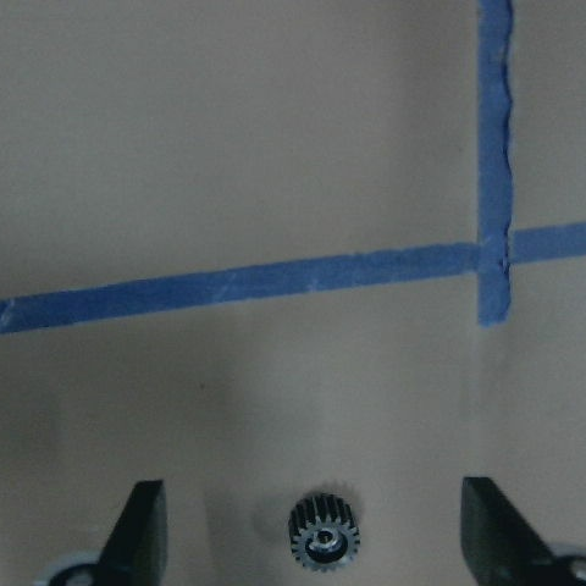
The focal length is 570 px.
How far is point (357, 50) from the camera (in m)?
0.144
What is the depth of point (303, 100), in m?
0.147
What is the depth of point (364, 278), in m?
0.162
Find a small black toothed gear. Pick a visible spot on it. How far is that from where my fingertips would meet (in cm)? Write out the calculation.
Where the fingertips would meet: at (310, 498), depth: about 16.0 cm
Small black toothed gear: at (321, 524), depth: about 17.4 cm
Forward = object depth - fingertip depth = 17.4 - 16.0 = 1.4 cm
Right of the fingertips: about 0.4 cm
Down from the fingertips: about 1.3 cm
Total distance = sqrt(forward^2 + right^2 + down^2) = sqrt(1.4^2 + 0.4^2 + 1.3^2) = 2.0 cm
